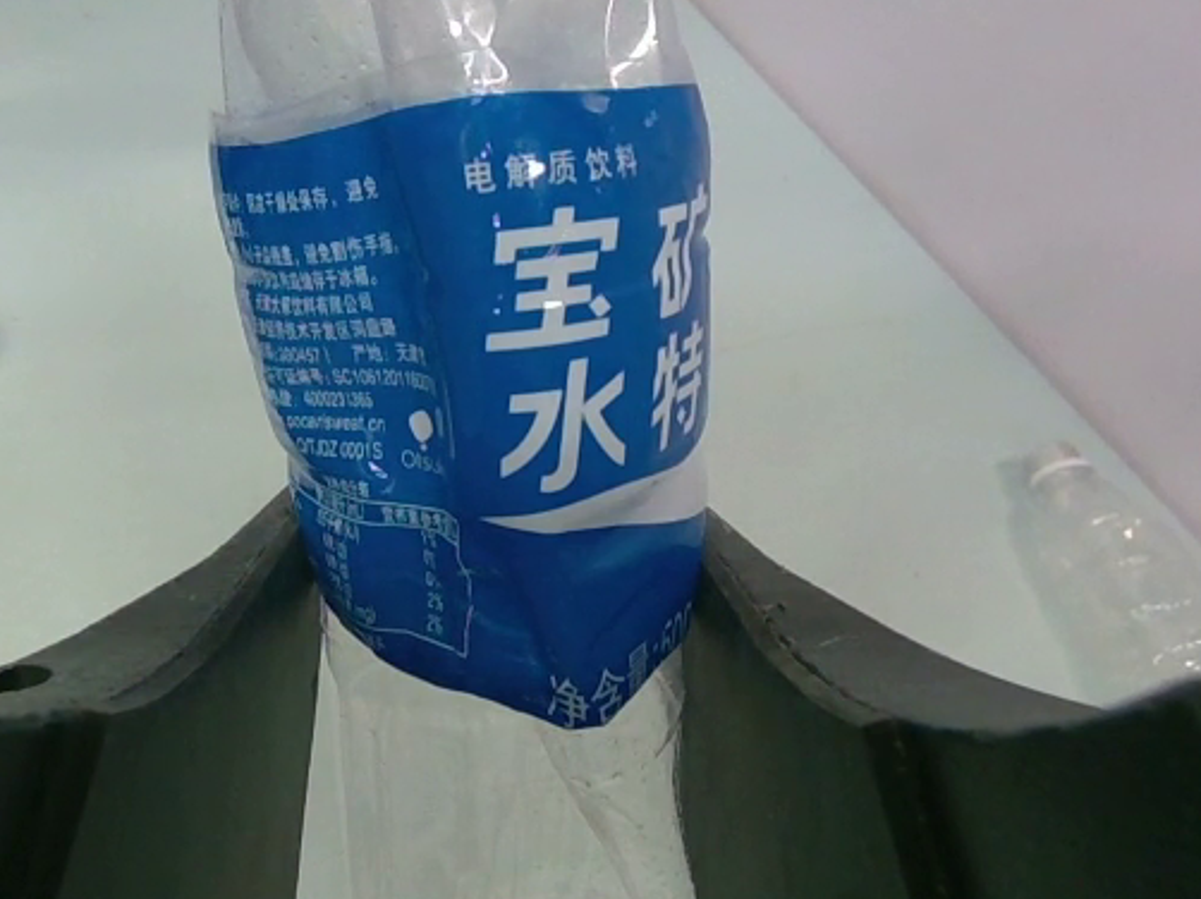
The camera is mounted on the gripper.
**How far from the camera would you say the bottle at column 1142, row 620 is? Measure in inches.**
Roughly 17.2in

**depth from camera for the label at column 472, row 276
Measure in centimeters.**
Roughly 8.6cm

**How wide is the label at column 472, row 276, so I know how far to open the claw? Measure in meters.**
Roughly 0.049m

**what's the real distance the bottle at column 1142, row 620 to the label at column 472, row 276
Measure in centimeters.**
Roughly 47.9cm

